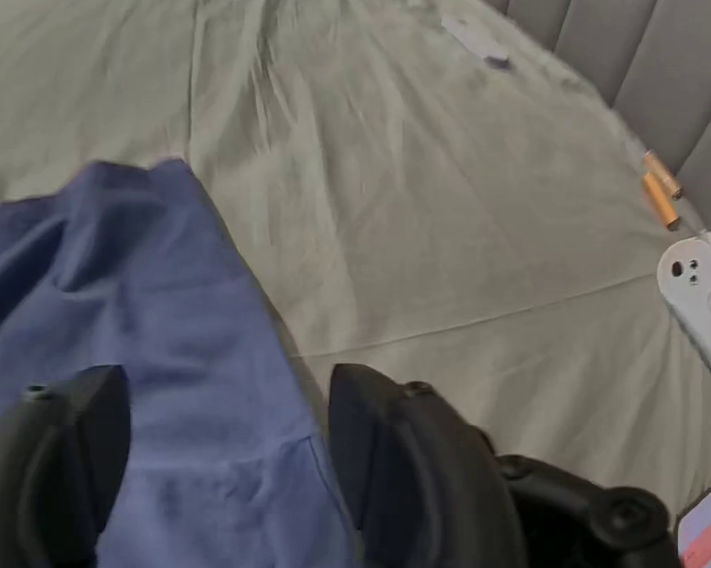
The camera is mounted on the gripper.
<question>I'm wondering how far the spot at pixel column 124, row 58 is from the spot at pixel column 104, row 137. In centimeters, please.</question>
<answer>15.0 centimeters</answer>
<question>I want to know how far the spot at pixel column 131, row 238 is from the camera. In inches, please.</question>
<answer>8.3 inches</answer>
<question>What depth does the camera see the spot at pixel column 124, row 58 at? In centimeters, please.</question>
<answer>32.2 centimeters</answer>
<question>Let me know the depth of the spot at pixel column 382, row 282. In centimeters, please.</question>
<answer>25.0 centimeters</answer>
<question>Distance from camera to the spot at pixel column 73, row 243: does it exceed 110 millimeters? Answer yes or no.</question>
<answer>Yes</answer>
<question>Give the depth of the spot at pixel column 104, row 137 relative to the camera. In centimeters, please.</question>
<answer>25.3 centimeters</answer>
